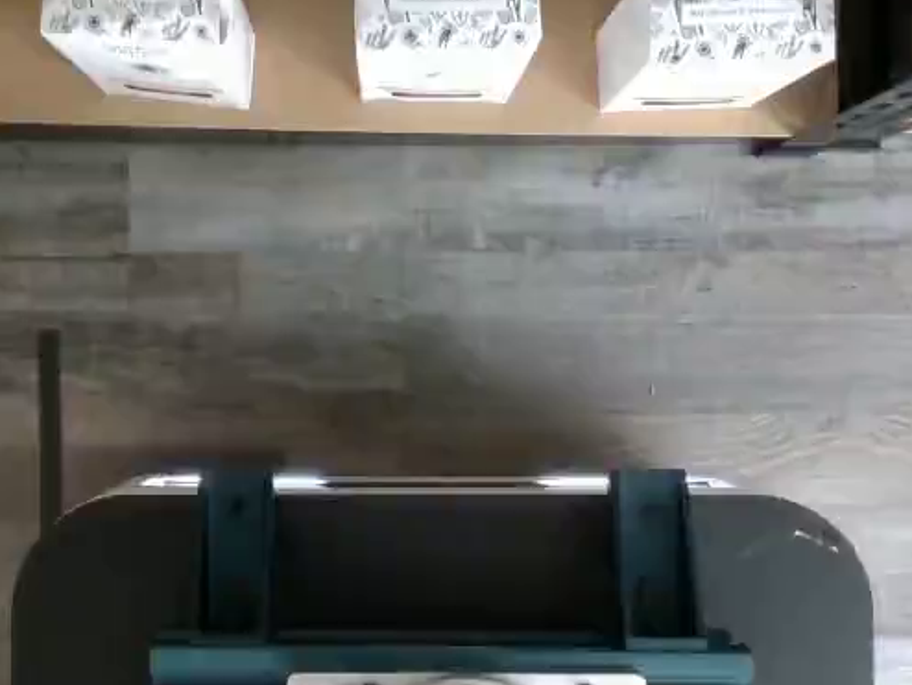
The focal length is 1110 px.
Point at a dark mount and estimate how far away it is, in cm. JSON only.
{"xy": [449, 606], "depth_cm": 64.9}
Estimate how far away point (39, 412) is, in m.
0.996
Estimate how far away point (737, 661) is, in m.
0.589
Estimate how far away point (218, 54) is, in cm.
75.9
